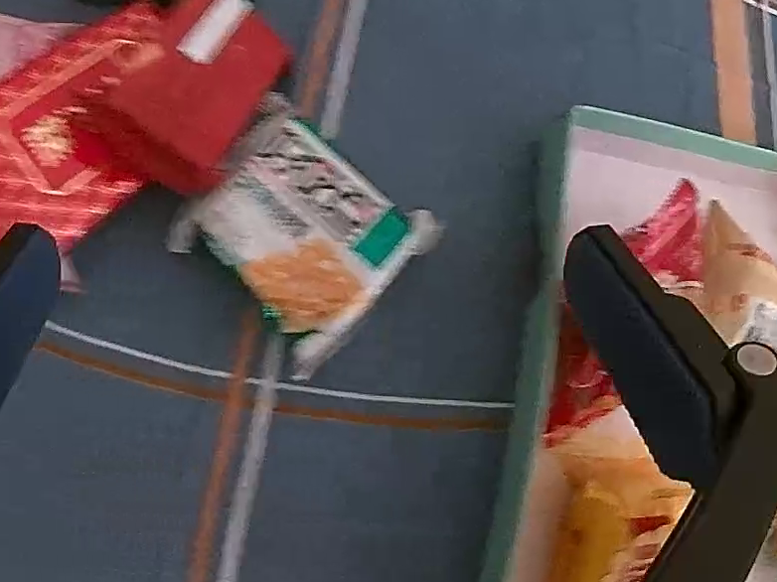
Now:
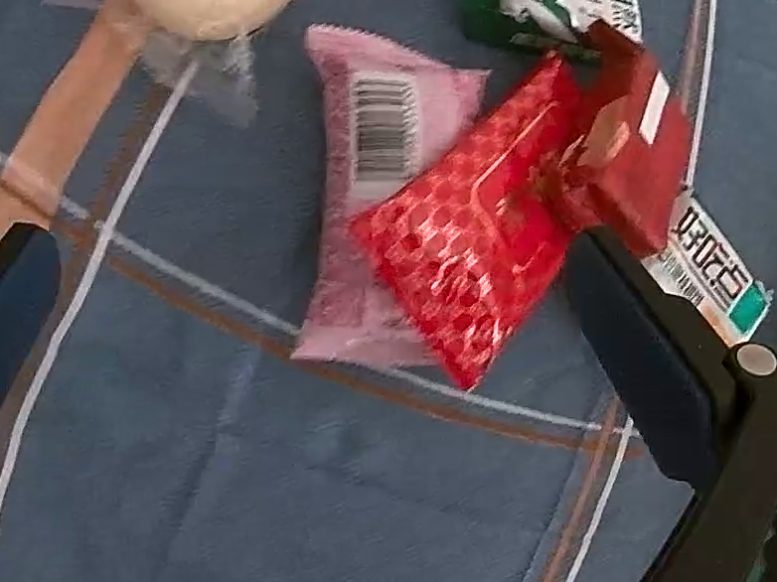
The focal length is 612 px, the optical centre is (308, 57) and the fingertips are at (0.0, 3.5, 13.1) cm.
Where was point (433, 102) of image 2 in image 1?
out of view
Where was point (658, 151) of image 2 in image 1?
[221, 71]
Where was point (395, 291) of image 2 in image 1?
out of view
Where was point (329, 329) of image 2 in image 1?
out of view
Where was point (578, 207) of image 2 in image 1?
[114, 132]
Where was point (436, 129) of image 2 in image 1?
out of view
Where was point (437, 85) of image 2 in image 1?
[1, 38]
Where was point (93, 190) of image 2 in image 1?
out of view
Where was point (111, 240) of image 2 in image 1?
out of view
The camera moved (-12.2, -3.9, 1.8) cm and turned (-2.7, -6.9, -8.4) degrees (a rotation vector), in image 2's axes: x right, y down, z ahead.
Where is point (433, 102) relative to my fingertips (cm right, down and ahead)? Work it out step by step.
Same point in image 1: out of view, so can't triangulate
Depth by eye ~ 18.2 cm
Right of the camera = (x - centre x) * depth / focal length = (433 - 308) * 18.2 / 612 = 3.7 cm
Down from the camera = (y - centre y) * depth / focal length = (102 - 57) * 18.2 / 612 = 1.3 cm
From the fingertips = (right, down, depth) - fingertips = (3.7, 1.3, 18.2) - (0.0, 3.5, 13.1) = (3.7, -2.2, 5.1) cm
Between the fingers? no
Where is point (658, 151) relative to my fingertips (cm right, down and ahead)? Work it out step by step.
Same point in image 1: (221, 71)
Lens distortion: too large to triangulate
Depth by eye ~ 17.7 cm
Right of the camera ~ 11.6 cm
Down from the camera ~ 3.1 cm
From the fingertips = (right, down, depth) - fingertips = (11.6, 3.1, 17.7) - (0.0, 3.5, 13.1) = (11.6, -0.4, 4.6) cm
Between the fingers? no
